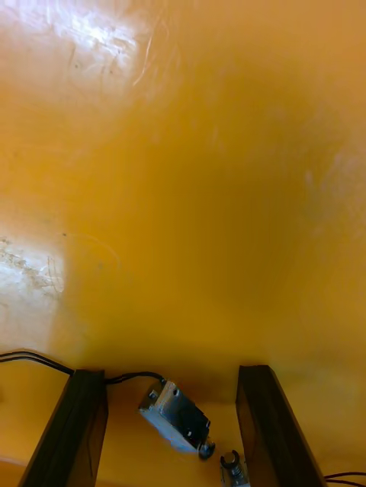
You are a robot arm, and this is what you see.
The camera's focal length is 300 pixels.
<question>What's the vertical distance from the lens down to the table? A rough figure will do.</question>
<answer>7 centimeters</answer>
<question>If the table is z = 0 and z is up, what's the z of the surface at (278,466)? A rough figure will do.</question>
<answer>3 centimeters</answer>
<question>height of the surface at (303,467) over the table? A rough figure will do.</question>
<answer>3 centimeters</answer>
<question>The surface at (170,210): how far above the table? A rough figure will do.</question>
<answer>0 centimeters</answer>
